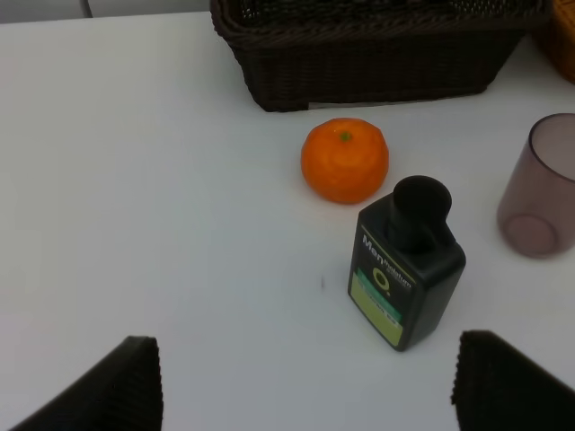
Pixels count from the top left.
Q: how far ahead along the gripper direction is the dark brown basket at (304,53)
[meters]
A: Around 0.387 m forward.
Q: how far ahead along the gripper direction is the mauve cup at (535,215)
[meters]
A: Around 0.259 m forward.
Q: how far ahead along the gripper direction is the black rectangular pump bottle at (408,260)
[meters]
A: Around 0.178 m forward.
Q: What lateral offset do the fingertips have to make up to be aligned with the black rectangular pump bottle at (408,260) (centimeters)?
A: 6.5 cm to the right or so.
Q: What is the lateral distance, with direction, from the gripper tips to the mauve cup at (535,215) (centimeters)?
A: Roughly 17.2 cm to the right.
